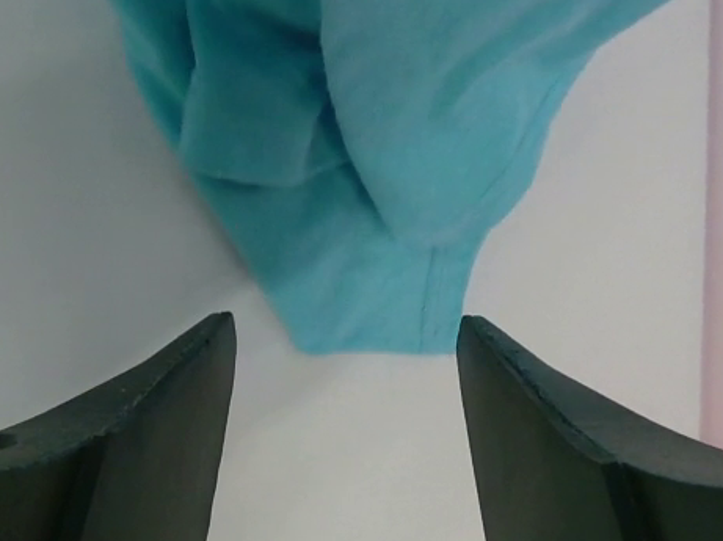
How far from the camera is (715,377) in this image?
44.5 cm

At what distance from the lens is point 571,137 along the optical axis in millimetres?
307

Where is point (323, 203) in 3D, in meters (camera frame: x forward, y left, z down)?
(0.185, 0.011, -0.020)

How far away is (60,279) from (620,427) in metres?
0.14

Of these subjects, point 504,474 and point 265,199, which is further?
point 265,199

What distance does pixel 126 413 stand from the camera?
83 millimetres

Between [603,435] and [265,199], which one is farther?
[265,199]

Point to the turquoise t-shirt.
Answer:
[352,163]

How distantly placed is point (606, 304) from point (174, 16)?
0.28m

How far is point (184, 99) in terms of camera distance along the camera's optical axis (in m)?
0.16

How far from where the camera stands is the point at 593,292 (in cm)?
34.1

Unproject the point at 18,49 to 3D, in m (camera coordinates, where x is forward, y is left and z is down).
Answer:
(0.147, 0.082, -0.053)

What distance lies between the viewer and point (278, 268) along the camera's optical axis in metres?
0.19

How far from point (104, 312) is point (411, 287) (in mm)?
106

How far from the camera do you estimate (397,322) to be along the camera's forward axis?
226 millimetres

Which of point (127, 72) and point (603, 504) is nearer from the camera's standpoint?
point (603, 504)

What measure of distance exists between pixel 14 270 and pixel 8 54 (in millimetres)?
52

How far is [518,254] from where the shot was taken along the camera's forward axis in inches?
11.44
